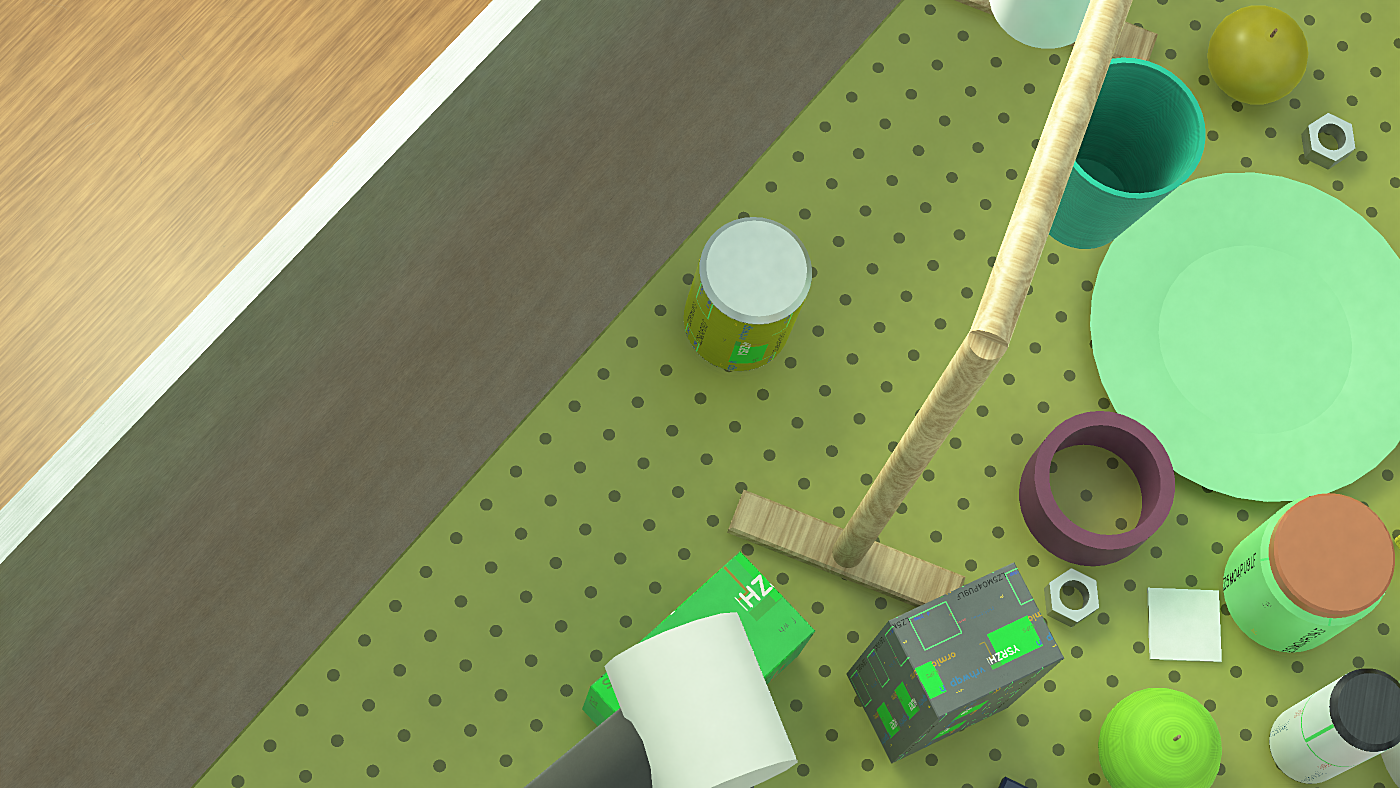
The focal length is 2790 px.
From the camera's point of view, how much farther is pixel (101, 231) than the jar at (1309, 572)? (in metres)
1.05
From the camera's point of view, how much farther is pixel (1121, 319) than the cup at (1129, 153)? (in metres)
0.33
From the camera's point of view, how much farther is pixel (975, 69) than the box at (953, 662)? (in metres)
0.30
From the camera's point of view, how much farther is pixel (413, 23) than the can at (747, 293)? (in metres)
1.14
